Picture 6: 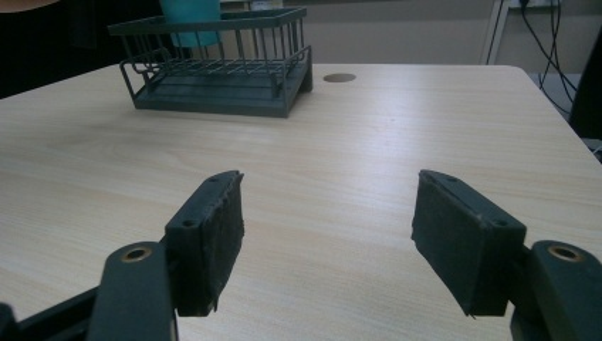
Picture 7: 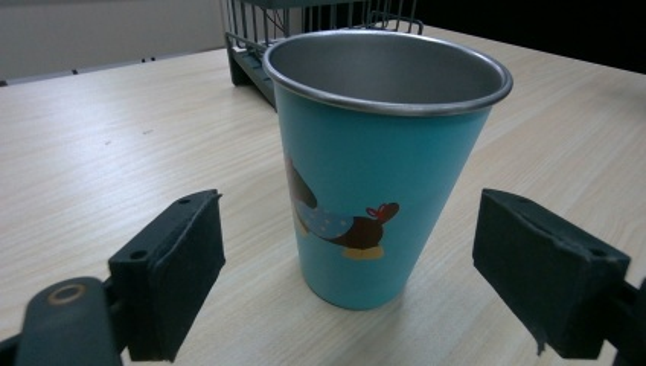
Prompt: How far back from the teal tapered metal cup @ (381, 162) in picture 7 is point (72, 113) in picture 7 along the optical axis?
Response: Point (72, 113) in picture 7 sits 0.220 m further back.

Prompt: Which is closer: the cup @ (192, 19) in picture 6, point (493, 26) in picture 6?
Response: The nearer one is the cup @ (192, 19) in picture 6.

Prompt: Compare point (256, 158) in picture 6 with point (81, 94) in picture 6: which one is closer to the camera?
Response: Point (256, 158) in picture 6, it seems.

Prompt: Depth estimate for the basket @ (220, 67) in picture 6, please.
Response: It's roughly 0.463 m from the lens.

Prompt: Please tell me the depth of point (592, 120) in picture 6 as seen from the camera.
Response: It's roughly 1.106 m from the lens.

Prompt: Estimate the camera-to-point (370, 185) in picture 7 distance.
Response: Approximately 0.110 m.

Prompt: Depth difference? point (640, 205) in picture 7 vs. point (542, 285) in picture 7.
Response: About 0.170 m further away.

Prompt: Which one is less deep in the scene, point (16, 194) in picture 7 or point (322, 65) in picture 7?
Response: Point (322, 65) in picture 7 is in front.

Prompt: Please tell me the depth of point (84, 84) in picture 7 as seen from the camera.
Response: It's 0.382 m away.

